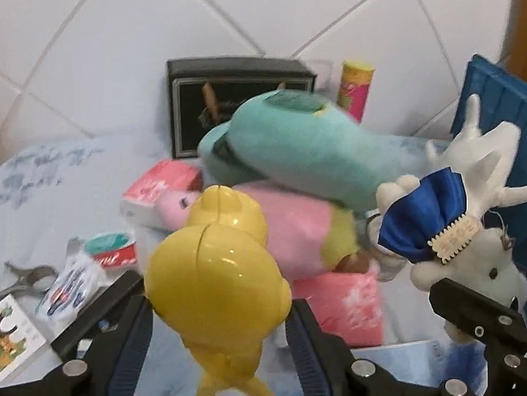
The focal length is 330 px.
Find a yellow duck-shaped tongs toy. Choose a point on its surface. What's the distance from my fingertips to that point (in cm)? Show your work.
Where the fingertips would meet: at (216, 304), depth ~ 13.1 cm
Yellow duck-shaped tongs toy: at (217, 282), depth ~ 9.4 cm
Ahead = object depth - fingertip depth = 9.4 - 13.1 = -3.7 cm
Right of the fingertips ~ 0.0 cm
Down from the fingertips ~ -1.6 cm
Straight-line distance = sqrt(ahead**2 + right**2 + down**2) = sqrt((-3.7)**2 + 0.0**2 + (-1.6)**2) = 4.0 cm
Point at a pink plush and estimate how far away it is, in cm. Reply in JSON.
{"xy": [292, 233], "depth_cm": 31.7}
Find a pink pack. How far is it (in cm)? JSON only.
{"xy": [345, 303], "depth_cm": 32.3}
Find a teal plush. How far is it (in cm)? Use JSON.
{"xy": [303, 158], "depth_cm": 30.2}
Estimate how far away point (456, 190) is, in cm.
14.4
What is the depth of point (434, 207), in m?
0.143
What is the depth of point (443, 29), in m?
0.603
